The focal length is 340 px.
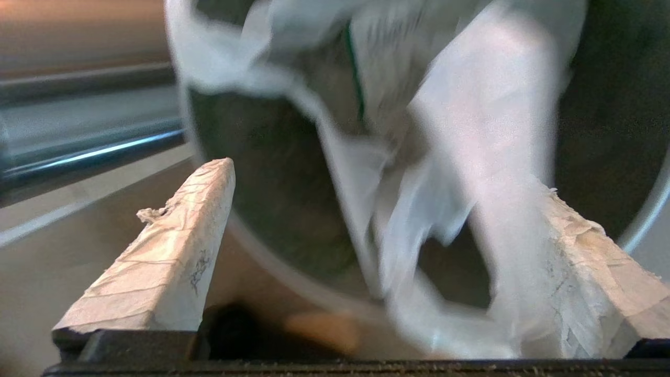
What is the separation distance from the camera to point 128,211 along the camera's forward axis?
0.748 m

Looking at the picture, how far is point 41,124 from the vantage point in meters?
0.276

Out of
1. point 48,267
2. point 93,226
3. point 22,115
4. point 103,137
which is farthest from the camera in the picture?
point 48,267

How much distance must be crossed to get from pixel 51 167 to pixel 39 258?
935mm

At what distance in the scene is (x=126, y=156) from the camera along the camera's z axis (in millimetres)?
370

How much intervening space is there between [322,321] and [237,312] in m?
0.182

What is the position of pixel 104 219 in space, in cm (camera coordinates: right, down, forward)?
(-54.4, 6.7, 79.3)

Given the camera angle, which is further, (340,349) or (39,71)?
(340,349)

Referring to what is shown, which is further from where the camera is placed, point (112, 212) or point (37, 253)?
point (37, 253)

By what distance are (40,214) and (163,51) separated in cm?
82.6

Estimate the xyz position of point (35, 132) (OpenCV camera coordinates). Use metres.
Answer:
(-0.243, -0.048, 0.273)

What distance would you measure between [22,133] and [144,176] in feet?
1.449

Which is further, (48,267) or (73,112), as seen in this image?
(48,267)

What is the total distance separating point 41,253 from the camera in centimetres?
96.2

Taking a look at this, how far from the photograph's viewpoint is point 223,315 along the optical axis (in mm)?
696

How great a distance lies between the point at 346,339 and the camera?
678 mm

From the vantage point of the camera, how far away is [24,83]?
0.867ft

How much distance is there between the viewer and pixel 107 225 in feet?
2.624

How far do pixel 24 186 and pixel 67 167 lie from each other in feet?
0.116

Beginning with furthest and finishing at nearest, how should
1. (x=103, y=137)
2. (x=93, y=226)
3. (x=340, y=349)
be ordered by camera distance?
(x=93, y=226)
(x=340, y=349)
(x=103, y=137)

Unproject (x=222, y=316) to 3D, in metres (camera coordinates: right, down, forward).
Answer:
(-0.234, 0.258, 0.696)

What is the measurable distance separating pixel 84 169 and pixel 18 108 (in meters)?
0.086

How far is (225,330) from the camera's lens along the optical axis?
2.190ft
